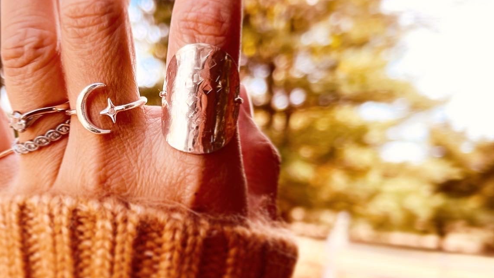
viewer distance to the wide hammered silver ring at pixel (x=200, y=99) (centimeters) = 15.3
the ring with small stone at pixel (x=33, y=115) camera depth (centimeters) = 17.0
camera range to pixel (x=14, y=201) (centimeters) = 16.3
pixel (x=192, y=19) camera range (centimeters) = 15.5
distance camera to pixel (x=79, y=117) (centimeters) = 16.1
